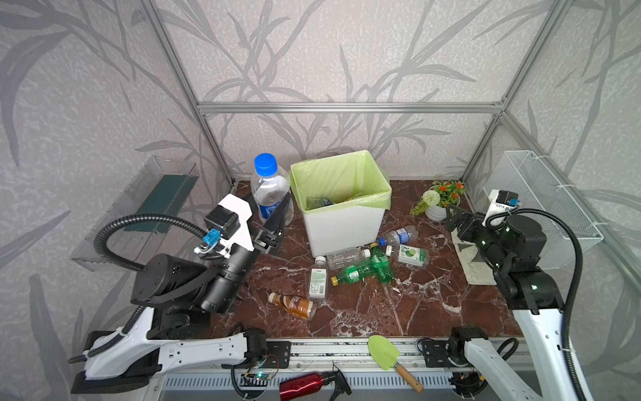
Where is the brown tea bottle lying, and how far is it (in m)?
(306, 308), 0.786 m
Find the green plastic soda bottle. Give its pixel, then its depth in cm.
(378, 267), 89.3 cm
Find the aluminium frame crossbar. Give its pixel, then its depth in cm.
(203, 108), 96.1 cm
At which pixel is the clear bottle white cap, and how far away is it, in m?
(336, 261), 0.901 m
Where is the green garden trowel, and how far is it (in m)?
(386, 354), 0.751 m
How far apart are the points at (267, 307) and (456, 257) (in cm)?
73.3
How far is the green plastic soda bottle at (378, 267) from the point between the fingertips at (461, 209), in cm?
36.1
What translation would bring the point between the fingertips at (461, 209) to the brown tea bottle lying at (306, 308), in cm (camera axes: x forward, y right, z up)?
10.6, -44.3, -32.0
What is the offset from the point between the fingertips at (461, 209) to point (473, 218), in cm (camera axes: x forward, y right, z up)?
-10.5, -2.5, -1.7
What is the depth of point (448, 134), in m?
1.101
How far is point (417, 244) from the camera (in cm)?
100.7
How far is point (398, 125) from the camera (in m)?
1.065
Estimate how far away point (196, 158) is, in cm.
100.2
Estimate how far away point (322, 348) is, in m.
0.770
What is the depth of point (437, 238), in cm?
102.8
